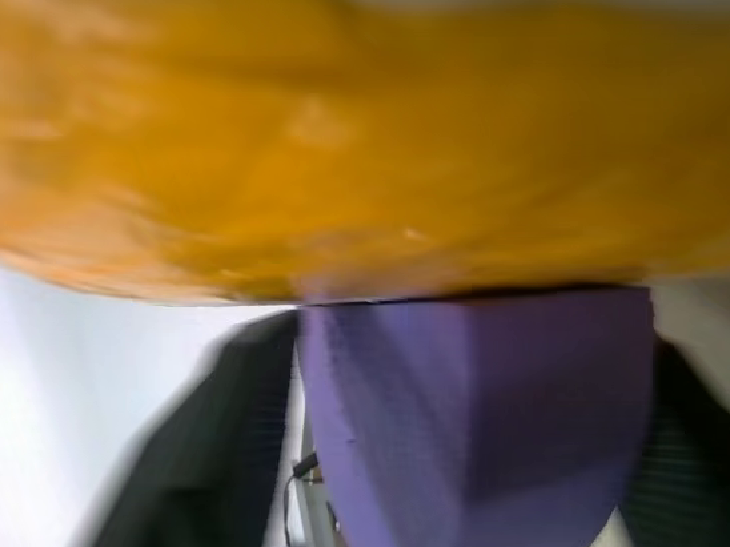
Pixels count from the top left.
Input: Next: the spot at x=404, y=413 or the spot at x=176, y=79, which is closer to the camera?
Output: The spot at x=176, y=79.
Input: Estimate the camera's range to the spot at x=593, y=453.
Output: 0.065 m.
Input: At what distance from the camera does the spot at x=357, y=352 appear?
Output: 0.088 m.
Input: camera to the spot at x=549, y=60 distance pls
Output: 0.036 m.
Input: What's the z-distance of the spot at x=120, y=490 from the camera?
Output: 0.063 m.
